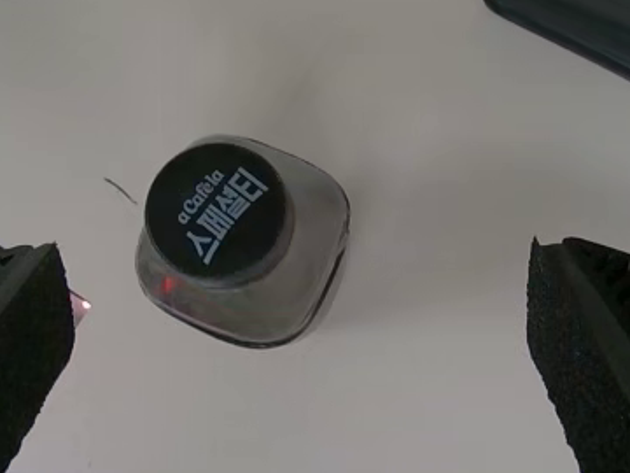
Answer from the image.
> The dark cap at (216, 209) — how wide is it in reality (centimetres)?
3.8 cm
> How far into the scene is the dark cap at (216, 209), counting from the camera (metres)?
Its depth is about 0.186 m.
